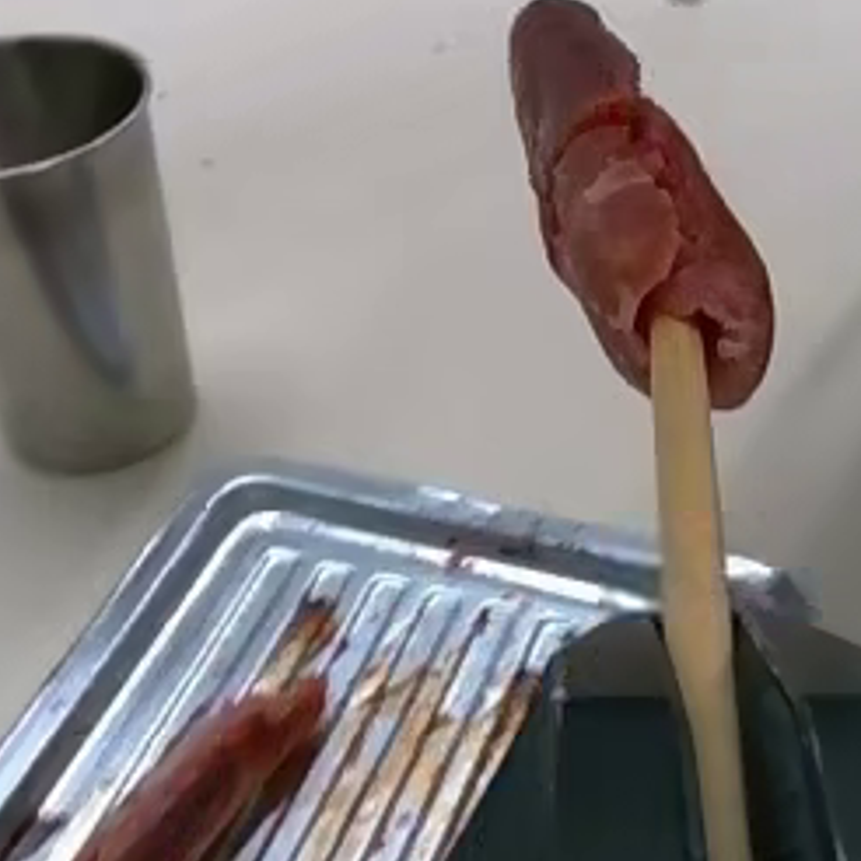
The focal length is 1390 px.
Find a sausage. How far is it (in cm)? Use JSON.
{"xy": [642, 232], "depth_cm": 12.8}
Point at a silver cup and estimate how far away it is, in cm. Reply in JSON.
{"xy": [43, 253], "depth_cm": 28.9}
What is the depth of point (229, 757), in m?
0.254
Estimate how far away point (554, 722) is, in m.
0.075
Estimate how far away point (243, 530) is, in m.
0.318
